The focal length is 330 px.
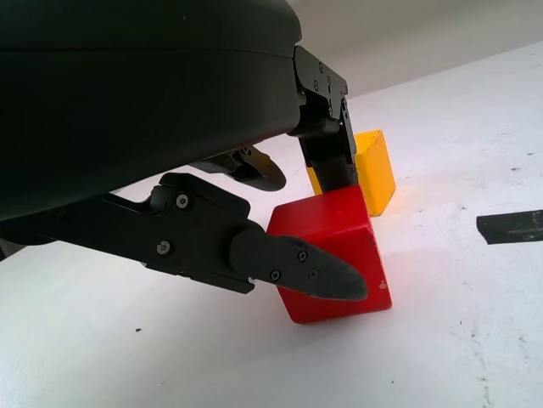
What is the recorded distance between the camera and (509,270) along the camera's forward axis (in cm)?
14.3

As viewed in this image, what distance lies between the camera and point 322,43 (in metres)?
0.597

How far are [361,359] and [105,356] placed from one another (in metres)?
0.150

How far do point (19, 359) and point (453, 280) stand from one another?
0.905 ft

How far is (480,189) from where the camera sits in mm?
206

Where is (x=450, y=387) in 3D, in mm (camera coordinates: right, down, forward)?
(60, 62, 110)

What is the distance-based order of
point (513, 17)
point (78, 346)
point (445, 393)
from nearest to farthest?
point (445, 393) → point (78, 346) → point (513, 17)

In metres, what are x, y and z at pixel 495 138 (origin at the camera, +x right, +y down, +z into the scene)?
(0.177, -0.049, 0.260)

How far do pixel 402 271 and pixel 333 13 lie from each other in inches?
21.21

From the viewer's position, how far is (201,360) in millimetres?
163

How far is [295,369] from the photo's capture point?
13.9 centimetres

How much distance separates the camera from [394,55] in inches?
21.75

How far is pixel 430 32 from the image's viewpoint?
51.8 cm

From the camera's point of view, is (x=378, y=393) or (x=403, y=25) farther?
(x=403, y=25)

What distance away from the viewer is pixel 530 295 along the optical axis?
0.423 feet

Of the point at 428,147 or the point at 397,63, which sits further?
the point at 397,63

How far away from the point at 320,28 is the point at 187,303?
548 millimetres
